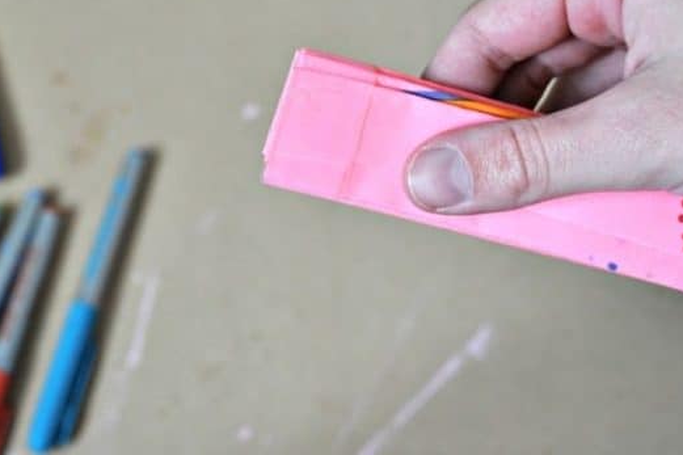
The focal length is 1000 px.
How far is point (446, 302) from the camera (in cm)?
45.2
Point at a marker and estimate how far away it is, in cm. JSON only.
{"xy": [84, 317], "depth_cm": 44.9}
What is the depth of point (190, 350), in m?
0.452
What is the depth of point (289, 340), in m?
0.450
